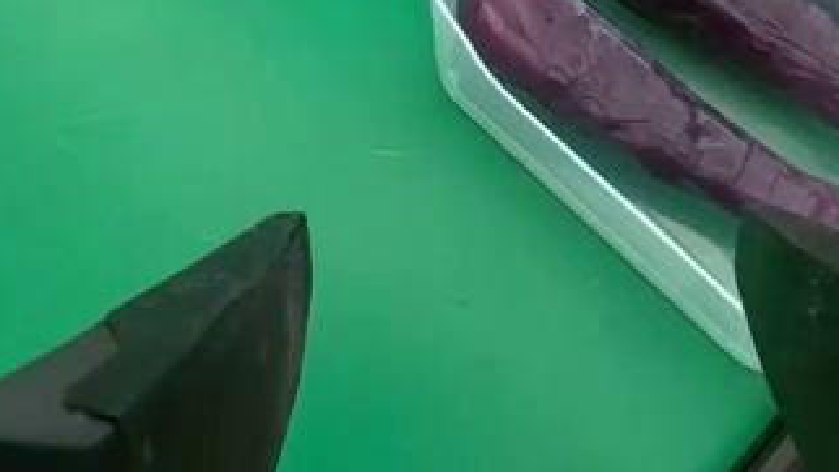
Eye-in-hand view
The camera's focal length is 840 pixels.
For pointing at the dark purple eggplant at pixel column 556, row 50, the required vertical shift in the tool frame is down.
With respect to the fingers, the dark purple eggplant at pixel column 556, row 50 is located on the right.
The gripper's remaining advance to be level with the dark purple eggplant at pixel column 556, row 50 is 17.3 cm.
